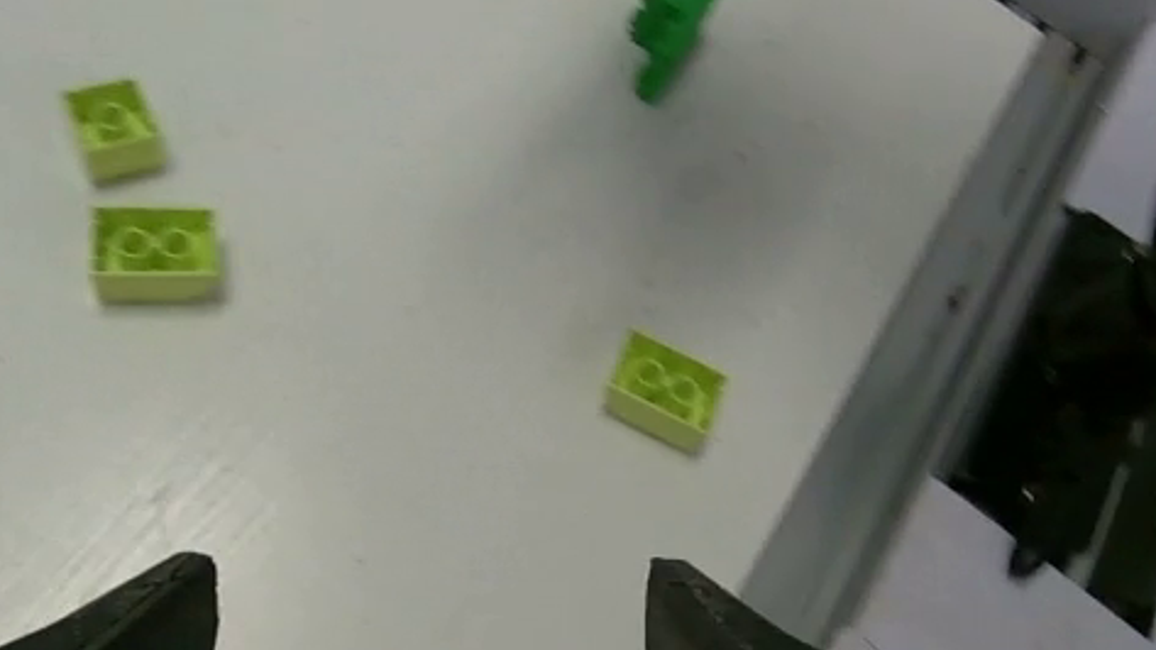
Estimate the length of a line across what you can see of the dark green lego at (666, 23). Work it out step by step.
True span ≈ 3.5 cm
Edges: (638, 11), (701, 38)
Span in the image = √((701 − 638)² + (38 − 11)²) = 69 px
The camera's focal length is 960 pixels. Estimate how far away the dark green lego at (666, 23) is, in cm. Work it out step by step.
Distance from the camera = focal length × true span / span in the image = 960 × 3.5 / 69 = 48.7 cm
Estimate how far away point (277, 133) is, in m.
0.430
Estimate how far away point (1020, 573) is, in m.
0.425
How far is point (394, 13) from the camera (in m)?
0.470
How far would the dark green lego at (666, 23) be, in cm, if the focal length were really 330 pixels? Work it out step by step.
Distance from the camera = focal length × true span / span in the image = 330 × 3.5 / 69 = 16.7 cm
